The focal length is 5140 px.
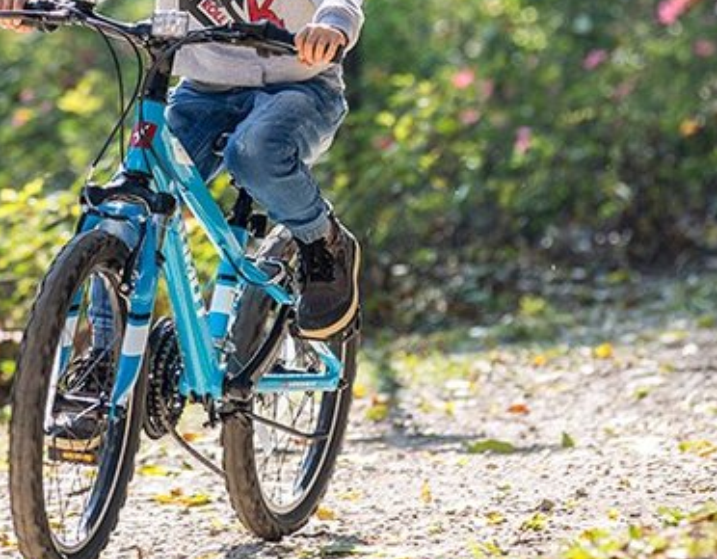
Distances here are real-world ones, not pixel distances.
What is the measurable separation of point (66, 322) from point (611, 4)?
1529cm

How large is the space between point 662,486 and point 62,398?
2730mm

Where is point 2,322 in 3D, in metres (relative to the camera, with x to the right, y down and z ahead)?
(-1.22, 0.15, 17.56)

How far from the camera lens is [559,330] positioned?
63.0ft

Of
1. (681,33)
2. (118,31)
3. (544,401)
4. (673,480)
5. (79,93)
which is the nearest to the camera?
(118,31)

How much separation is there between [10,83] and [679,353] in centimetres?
659

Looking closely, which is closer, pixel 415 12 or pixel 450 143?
pixel 450 143

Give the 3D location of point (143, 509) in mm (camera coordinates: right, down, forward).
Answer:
(-570, 611, 13622)

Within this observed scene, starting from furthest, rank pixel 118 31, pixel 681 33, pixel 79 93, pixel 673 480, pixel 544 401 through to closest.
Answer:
1. pixel 681 33
2. pixel 79 93
3. pixel 544 401
4. pixel 673 480
5. pixel 118 31

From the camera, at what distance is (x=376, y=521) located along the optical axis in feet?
42.7

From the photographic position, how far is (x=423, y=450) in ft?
50.1

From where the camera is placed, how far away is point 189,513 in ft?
44.3

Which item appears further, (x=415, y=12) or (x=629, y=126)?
(x=415, y=12)

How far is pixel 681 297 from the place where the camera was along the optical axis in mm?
19931

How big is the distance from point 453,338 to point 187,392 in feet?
24.6

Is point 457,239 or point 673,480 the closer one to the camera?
point 673,480

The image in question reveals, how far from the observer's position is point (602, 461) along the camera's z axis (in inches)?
567

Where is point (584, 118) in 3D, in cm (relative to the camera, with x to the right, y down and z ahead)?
(96, -68, 2182)

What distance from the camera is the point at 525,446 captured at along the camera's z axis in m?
15.2

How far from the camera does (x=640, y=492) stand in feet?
43.4

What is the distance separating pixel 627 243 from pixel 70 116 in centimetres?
280

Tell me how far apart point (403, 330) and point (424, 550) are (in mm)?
7542

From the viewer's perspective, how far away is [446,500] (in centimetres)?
1343
